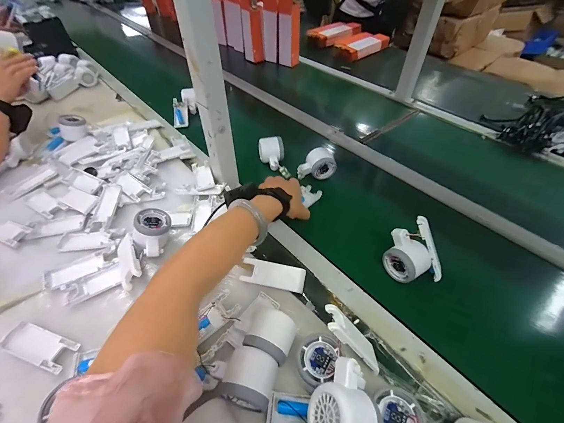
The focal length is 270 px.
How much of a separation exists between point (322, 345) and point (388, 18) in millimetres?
1762

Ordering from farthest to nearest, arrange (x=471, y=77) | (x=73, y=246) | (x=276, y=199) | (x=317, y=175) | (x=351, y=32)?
(x=351, y=32)
(x=471, y=77)
(x=317, y=175)
(x=73, y=246)
(x=276, y=199)

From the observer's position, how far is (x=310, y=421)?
27.9 centimetres

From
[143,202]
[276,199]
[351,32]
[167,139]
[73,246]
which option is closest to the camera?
[276,199]

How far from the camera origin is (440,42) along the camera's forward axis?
140.2cm

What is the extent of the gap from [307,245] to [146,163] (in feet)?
1.344

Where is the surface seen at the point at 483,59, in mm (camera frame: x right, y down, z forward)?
(1096, -829, 1493)

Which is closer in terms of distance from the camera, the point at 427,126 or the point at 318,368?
the point at 318,368

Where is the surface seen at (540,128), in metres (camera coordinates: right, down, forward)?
(0.680, -0.220, 0.723)

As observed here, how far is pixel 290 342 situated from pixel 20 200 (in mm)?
616

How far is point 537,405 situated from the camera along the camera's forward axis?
4.074ft

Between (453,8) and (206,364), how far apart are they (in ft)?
5.931

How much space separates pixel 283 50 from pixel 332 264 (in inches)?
37.90

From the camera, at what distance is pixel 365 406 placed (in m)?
0.274

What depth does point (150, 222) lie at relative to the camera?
468 mm

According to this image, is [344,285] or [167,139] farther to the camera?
[167,139]

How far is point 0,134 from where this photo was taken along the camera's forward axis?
2.000ft

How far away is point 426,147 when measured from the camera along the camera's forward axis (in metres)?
0.767

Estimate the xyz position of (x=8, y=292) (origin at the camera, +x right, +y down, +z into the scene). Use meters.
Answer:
(-0.435, 0.128, 0.437)

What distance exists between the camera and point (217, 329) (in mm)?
392

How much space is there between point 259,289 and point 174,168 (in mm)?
378

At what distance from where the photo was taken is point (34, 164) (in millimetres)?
631
